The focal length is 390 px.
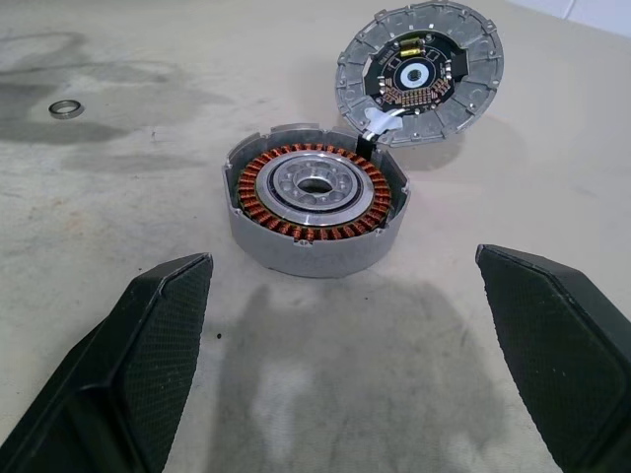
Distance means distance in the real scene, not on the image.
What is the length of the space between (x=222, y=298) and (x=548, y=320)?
12.7 cm

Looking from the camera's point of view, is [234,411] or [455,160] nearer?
[234,411]

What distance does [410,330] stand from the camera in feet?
0.53

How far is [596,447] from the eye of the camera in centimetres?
6.2

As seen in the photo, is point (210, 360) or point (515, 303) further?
point (210, 360)

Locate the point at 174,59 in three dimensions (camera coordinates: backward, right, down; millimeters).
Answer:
(-333, -116, -152)

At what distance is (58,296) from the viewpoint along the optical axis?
16.6 centimetres

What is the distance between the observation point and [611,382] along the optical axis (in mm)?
59

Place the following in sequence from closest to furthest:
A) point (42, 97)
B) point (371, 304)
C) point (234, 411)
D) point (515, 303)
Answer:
point (515, 303) → point (234, 411) → point (371, 304) → point (42, 97)

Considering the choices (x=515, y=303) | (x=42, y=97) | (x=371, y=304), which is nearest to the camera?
(x=515, y=303)

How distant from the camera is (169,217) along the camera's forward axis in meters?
0.20

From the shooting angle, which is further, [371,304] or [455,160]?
[455,160]

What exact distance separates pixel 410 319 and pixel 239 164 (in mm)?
114

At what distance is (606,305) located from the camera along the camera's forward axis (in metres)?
0.07

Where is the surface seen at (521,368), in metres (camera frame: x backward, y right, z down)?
(-0.083, 0.045, 0.028)

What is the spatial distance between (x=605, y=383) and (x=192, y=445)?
117mm

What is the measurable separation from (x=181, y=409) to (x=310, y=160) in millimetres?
148

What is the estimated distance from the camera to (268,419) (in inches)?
5.32

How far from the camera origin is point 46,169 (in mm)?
227

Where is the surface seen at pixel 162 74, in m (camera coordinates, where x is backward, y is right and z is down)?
(-0.315, -0.119, -0.132)

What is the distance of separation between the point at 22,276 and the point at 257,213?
108mm

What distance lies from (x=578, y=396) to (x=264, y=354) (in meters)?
0.11

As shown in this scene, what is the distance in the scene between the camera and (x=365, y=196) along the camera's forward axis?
7.42 inches
